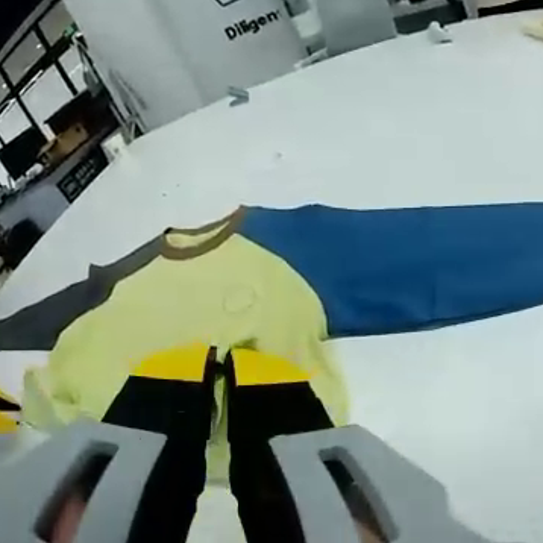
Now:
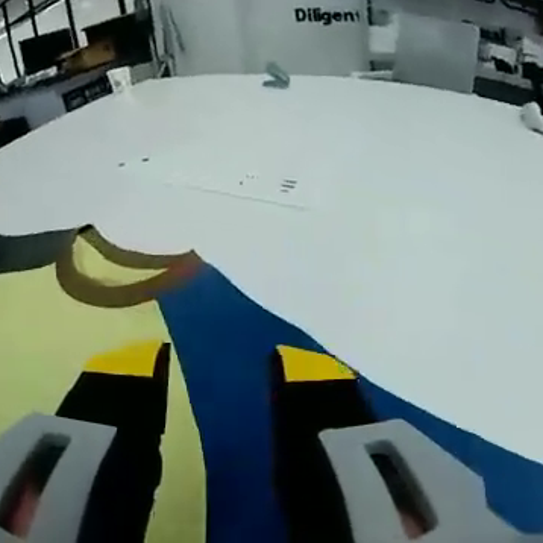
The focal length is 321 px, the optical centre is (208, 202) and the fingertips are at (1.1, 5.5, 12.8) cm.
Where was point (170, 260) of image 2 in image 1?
[229, 217]
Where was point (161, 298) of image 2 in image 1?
[237, 229]
